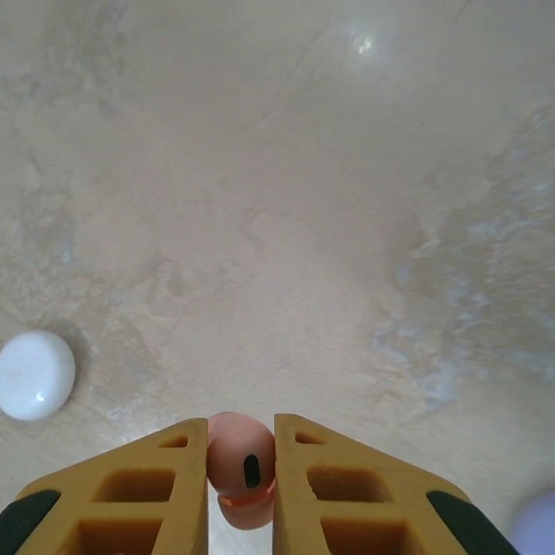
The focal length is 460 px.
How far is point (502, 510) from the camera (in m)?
0.177
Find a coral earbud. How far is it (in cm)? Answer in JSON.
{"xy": [241, 448], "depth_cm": 8.7}
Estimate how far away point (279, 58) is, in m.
0.268
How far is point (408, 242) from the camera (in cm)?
21.6
